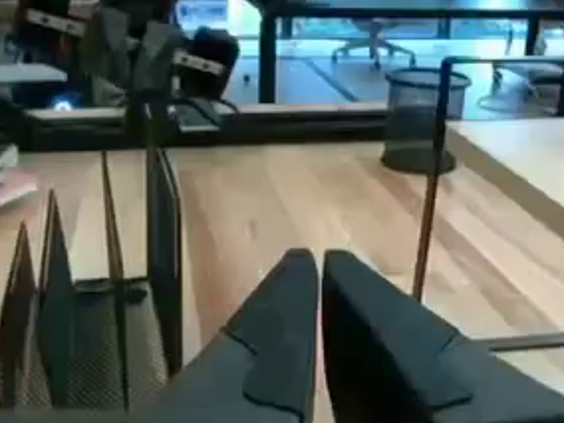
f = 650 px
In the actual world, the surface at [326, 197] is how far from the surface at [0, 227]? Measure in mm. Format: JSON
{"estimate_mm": 273}
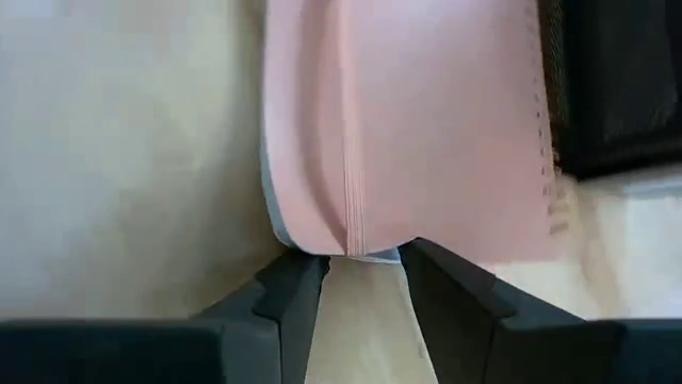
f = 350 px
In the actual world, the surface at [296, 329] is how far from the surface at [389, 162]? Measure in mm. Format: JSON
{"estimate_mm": 71}
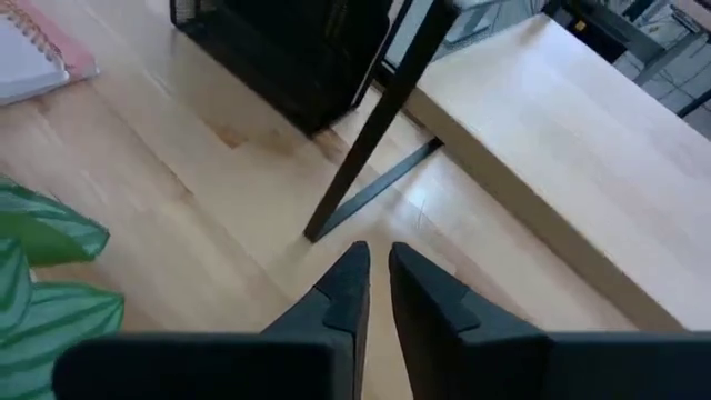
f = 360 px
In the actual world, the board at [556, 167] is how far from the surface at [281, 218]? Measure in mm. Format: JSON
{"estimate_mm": 179}
